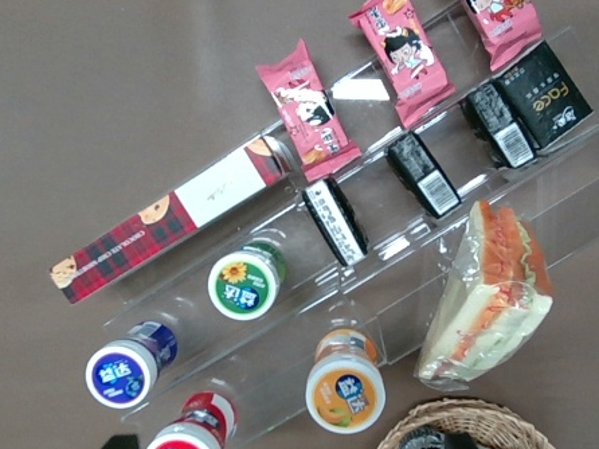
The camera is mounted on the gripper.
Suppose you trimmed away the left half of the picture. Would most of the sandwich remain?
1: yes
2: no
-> 1
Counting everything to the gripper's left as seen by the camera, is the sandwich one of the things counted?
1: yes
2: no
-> 2
